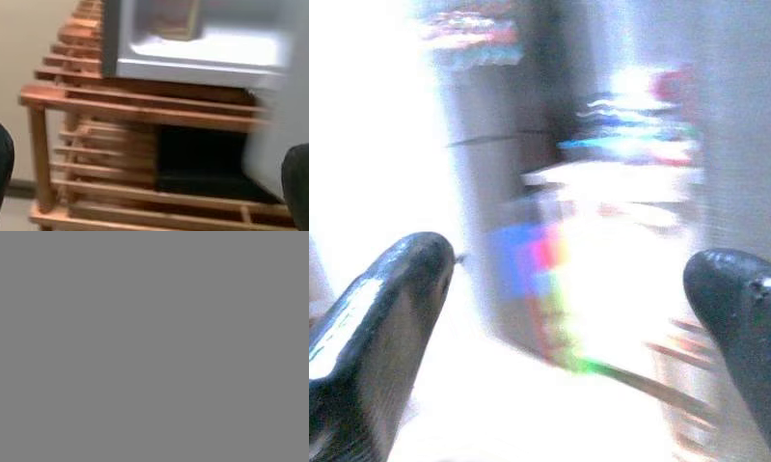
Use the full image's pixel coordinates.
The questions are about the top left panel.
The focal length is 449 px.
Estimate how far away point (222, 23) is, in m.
0.659
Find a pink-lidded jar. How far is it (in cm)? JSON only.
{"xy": [177, 5], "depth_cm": 56.2}
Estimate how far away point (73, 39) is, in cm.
68.4
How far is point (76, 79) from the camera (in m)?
0.568
